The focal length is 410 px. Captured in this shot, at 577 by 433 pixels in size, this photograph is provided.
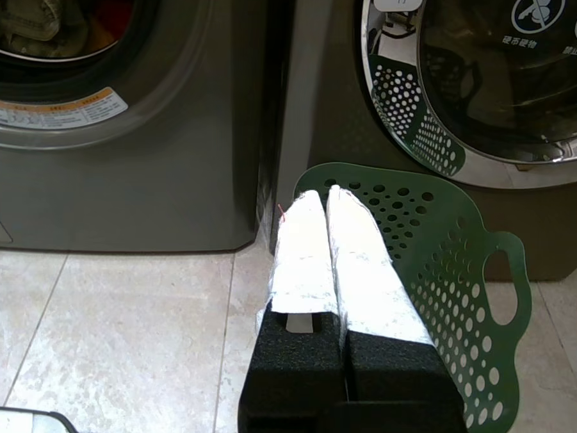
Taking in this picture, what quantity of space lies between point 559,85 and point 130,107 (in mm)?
572

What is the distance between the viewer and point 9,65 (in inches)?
24.67

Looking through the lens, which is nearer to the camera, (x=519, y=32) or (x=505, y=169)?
(x=519, y=32)

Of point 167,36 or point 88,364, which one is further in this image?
point 88,364

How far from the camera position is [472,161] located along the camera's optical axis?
606mm

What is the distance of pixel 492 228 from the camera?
73.7cm

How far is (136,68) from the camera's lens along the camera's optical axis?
21.45 inches

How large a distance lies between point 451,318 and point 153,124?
1.714 ft

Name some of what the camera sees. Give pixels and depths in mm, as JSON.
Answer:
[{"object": "laundry basket", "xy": [456, 275], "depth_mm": 621}]

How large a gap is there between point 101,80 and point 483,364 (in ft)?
2.05

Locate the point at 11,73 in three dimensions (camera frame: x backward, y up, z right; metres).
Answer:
(-0.611, 0.212, -0.409)

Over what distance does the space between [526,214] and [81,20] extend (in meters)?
0.79

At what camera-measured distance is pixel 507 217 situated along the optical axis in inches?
28.18

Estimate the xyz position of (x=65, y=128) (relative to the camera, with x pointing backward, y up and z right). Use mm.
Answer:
(-607, 129, -327)

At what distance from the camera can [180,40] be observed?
508mm

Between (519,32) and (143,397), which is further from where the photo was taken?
(143,397)

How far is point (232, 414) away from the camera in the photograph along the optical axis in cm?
68.0

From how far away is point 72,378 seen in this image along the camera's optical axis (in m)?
0.69
